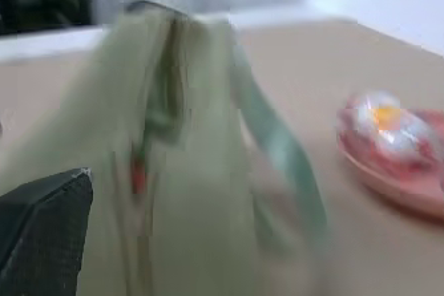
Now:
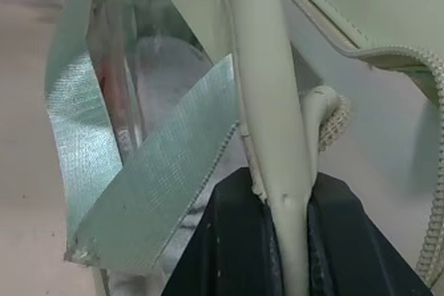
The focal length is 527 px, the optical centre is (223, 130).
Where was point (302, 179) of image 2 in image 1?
moved
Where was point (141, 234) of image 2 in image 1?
out of view
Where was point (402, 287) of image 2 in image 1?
on the gripper
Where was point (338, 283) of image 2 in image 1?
on the gripper
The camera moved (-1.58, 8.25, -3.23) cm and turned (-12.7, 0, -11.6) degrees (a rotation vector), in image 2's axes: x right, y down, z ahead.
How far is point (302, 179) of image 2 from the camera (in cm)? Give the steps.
Same point in image 1: it moved, so can't triangulate
Depth by eye ≈ 8.0 cm
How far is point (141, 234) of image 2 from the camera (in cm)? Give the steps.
Same point in image 1: out of view, so can't triangulate
Depth by eye ≈ 12.0 cm
